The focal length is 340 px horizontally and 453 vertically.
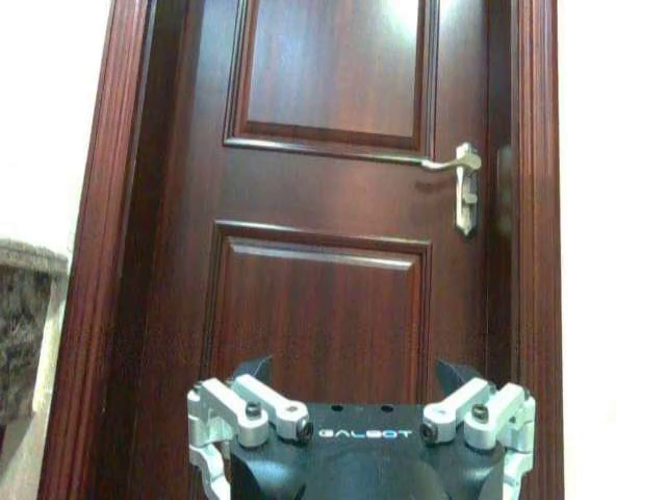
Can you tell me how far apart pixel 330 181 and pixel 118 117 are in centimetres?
40.0

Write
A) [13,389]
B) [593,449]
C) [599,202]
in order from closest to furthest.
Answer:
[13,389] < [593,449] < [599,202]

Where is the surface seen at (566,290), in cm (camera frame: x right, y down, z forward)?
(39.5, 4.6, 58.1)

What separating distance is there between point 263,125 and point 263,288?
10.28 inches

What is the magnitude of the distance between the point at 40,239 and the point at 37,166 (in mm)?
141

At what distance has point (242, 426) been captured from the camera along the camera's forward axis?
0.408 ft

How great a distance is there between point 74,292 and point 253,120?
404 millimetres

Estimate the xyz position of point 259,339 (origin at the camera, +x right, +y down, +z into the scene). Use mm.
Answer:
(-158, 126, 667)

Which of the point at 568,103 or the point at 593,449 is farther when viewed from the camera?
the point at 568,103

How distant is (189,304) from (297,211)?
256 mm

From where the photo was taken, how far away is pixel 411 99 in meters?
0.727

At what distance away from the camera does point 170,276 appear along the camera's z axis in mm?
675

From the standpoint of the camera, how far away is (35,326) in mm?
526

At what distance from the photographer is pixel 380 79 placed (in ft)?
2.405

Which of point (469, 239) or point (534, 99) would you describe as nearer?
point (534, 99)

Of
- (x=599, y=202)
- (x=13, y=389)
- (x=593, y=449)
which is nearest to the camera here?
(x=13, y=389)

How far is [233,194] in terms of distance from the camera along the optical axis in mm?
698

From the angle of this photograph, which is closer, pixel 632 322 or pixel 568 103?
pixel 632 322

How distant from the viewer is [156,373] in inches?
25.67

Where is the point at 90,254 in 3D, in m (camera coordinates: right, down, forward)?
(-0.426, 0.000, 0.567)

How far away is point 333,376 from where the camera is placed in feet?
2.167

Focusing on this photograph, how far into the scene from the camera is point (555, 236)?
569mm

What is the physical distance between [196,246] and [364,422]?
638mm
